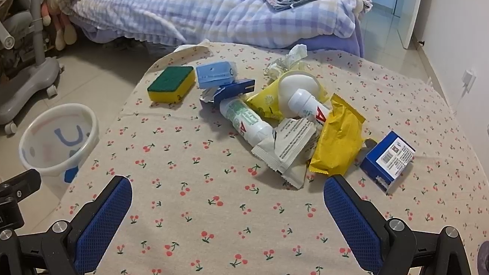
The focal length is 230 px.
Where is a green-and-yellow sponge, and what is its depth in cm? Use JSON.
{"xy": [171, 82], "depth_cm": 38.7}
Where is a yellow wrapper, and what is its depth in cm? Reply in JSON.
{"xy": [338, 144], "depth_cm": 26.8}
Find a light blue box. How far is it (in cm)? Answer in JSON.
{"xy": [215, 74], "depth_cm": 32.7}
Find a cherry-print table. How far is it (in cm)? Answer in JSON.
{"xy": [228, 222], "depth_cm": 22.9}
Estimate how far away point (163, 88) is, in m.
0.377
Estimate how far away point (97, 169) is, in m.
0.286
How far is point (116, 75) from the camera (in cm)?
109.7
